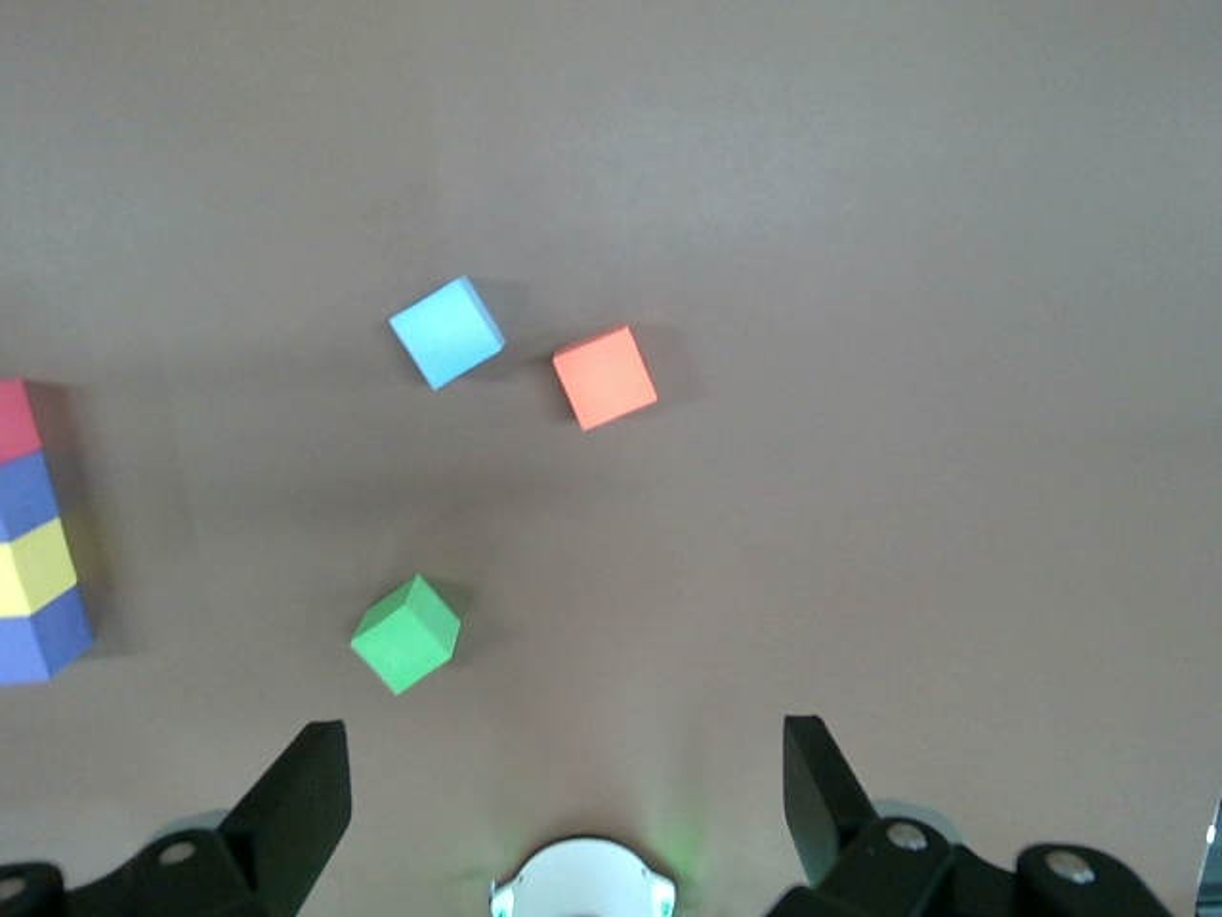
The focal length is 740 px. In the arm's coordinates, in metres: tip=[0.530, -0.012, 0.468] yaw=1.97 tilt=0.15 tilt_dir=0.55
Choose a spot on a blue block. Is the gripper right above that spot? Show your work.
Blue block: pixel (447, 333)
Spot straight below the gripper: (582, 397)
Offset right in the image ≈ -0.098 m
Offset up in the image ≈ 0.050 m
Image right, in the arm's axes = (cos(yaw), sin(yaw)) = (cos(1.97), sin(1.97)) = (-0.389, 0.921)
Image up, in the arm's axes = (-sin(yaw), cos(yaw)) = (-0.921, -0.389)
Move = offset right × image right + offset up × image up = -0.098 × (-0.389, 0.921) + 0.050 × (-0.921, -0.389) = (-0.008, -0.110) m
Goal = tip + move = (0.530, -0.012) + (-0.008, -0.110) = (0.522, -0.122) m
Distance to move = √((-0.008)² + (-0.110)²) = 0.110 m
Lined up (within 0.02 m)? 0.110 ≥ 0.02, so no
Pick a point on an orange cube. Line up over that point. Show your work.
Orange cube: pixel (604, 377)
Spot straight below the gripper: (582, 397)
Offset right in the image ≈ 0.017 m
Offset up in the image ≈ 0.015 m
Image right, in the arm's axes = (cos(yaw), sin(yaw)) = (cos(1.97), sin(1.97)) = (-0.389, 0.921)
Image up, in the arm's axes = (-sin(yaw), cos(yaw)) = (-0.921, -0.389)
Move = offset right × image right + offset up × image up = 0.017 × (-0.389, 0.921) + 0.015 × (-0.921, -0.389) = (-0.020, 0.010) m
Goal = tip + move = (0.530, -0.012) + (-0.020, 0.010) = (0.510, -0.002) m
Distance to move = √((-0.020)² + 0.010²) = 0.022 m
Lined up already (within 0.02 m)? 0.022 ≥ 0.02, so no
